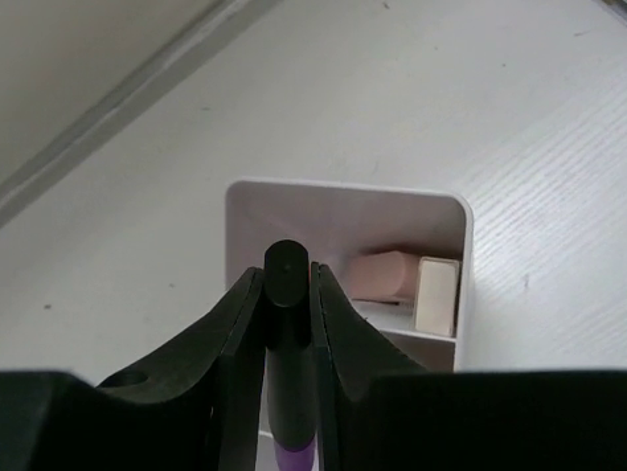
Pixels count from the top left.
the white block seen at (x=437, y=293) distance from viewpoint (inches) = 8
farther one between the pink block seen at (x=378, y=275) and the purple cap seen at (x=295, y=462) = pink block
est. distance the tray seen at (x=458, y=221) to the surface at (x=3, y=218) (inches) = 15
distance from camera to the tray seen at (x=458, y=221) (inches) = 8
